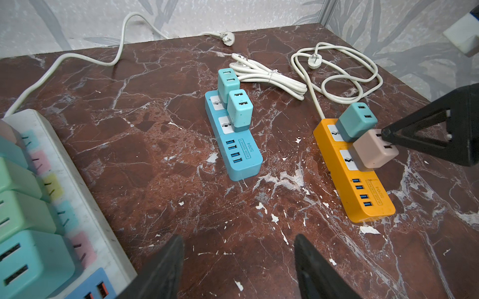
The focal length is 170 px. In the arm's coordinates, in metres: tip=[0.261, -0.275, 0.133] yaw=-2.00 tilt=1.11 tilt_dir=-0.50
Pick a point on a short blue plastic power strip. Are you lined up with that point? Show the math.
Short blue plastic power strip: pixel (237, 143)
Where the gripper would land if it went straight down: (224, 263)
Gap right in the picture ≈ 0.010 m
Gap up in the picture ≈ 0.139 m
Picture right, in the arm's axes = (cos(yaw), sin(yaw)) = (cos(-2.00), sin(-2.00)) = (-0.416, -0.909)
Picture up, in the arm's axes = (-sin(yaw), cos(yaw)) = (0.909, -0.416)
Move = gap right × picture right + gap up × picture up = 0.010 × (-0.416, -0.909) + 0.139 × (0.909, -0.416) = (0.122, -0.067) m
Goal = tip + move = (0.261, -0.275) + (0.122, -0.067) = (0.383, -0.342) m
Length of the move = √(0.122² + (-0.067)²) = 0.139 m
Lined up (within 0.02 m)? 0.139 ≥ 0.02, so no
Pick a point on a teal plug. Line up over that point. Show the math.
Teal plug: pixel (240, 107)
Where the gripper would land if it went straight down: (224, 263)
Gap right in the picture ≈ 0.009 m
Gap up in the picture ≈ 0.163 m
Picture right, in the arm's axes = (cos(yaw), sin(yaw)) = (cos(-2.00), sin(-2.00)) = (-0.416, -0.909)
Picture up, in the arm's axes = (-sin(yaw), cos(yaw)) = (0.909, -0.416)
Move = gap right × picture right + gap up × picture up = 0.009 × (-0.416, -0.909) + 0.163 × (0.909, -0.416) = (0.144, -0.076) m
Goal = tip + move = (0.261, -0.275) + (0.144, -0.076) = (0.405, -0.351) m
Length of the move = √(0.144² + (-0.076)²) = 0.163 m
Lined up already (within 0.02 m)? 0.163 ≥ 0.02, so no
